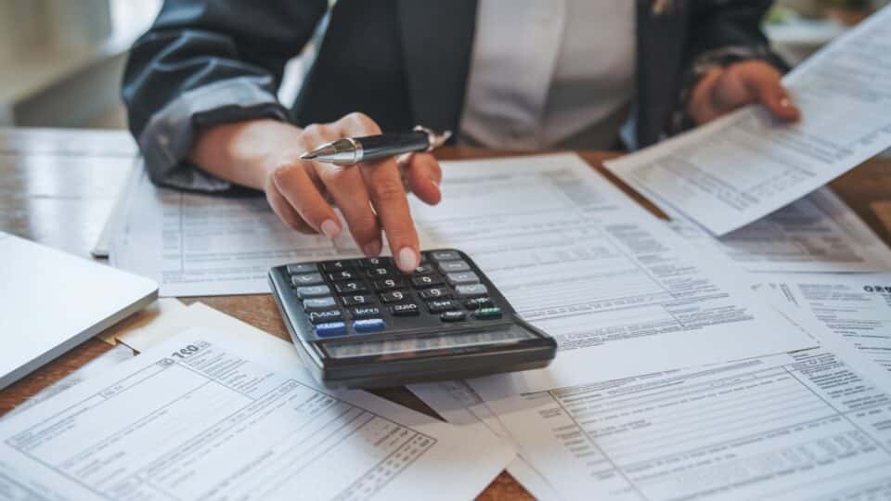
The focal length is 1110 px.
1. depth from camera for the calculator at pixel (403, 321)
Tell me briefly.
The range from the camera to the calculator at pixel (403, 321) is 0.618m.
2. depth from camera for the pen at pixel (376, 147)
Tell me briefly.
The range from the camera to the pen at pixel (376, 147) is 0.712m.
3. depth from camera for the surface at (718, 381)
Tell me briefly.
The range from the camera to the surface at (718, 381) is 0.621m.
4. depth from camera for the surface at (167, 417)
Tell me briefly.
The range from the camera to the surface at (167, 417) is 0.567m.
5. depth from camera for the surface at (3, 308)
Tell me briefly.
The range from the camera to the surface at (3, 308) is 0.623m.
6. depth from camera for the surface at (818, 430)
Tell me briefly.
The range from the camera to the surface at (818, 430) is 0.589m.
